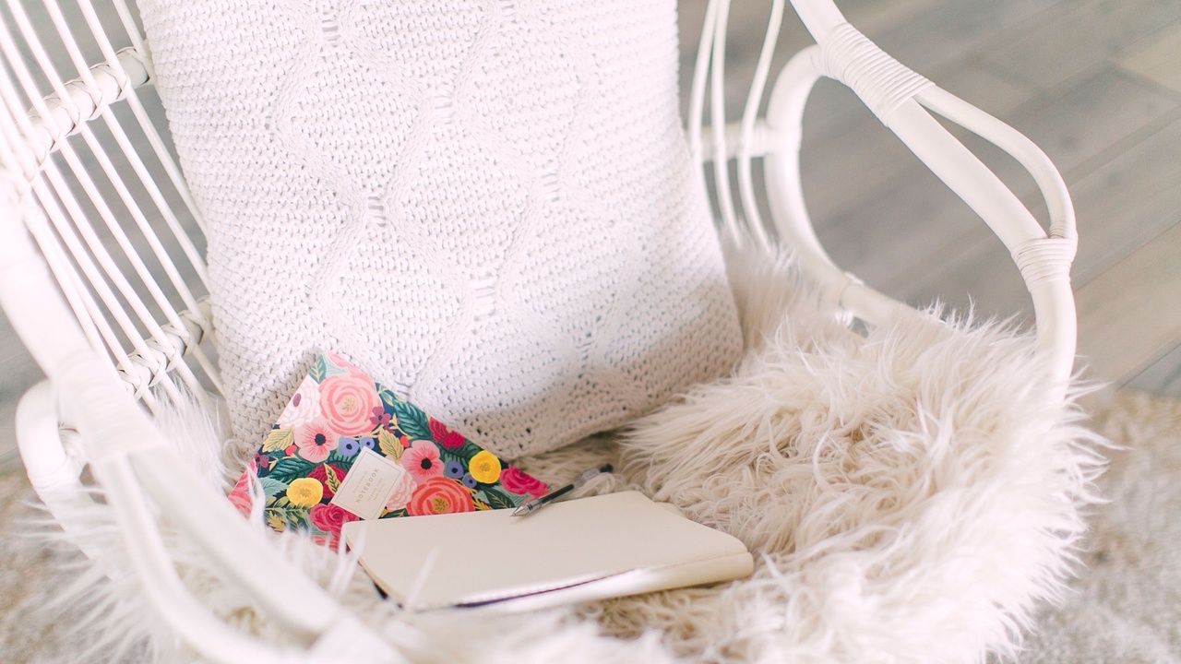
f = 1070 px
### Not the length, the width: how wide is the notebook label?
2.7 centimetres

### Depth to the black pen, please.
59.2 centimetres

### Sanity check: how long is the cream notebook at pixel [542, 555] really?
18.5 centimetres

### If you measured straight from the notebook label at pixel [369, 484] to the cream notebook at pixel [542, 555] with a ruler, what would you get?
12.2 centimetres

